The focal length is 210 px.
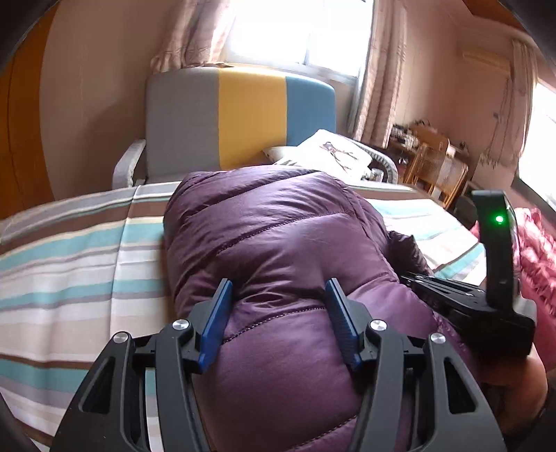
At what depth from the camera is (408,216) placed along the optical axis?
0.431m

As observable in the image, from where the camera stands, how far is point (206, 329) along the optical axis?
8.0cm

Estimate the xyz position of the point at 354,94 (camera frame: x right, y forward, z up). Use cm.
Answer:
(61.6, 137.3, 108.6)

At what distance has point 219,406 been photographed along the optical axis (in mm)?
76

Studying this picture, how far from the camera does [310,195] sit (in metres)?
0.170

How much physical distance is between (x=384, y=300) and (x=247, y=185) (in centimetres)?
13.6

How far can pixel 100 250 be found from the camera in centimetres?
21.0

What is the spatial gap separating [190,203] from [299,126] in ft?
3.747

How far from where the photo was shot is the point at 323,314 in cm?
10.7

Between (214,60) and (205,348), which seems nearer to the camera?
(205,348)

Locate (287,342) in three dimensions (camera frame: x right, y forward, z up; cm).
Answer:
(0.5, 9.0, -5.2)

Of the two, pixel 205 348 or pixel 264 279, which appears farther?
pixel 264 279

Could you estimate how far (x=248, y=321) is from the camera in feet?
0.337

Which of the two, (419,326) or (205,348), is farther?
(419,326)

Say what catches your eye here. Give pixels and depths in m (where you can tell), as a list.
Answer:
- purple quilted puffer jacket (278, 244): 0.131 m
- striped bed (69, 271)

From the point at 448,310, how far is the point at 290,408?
0.127 meters

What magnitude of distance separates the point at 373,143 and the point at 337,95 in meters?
0.489

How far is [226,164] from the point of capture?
1.049m
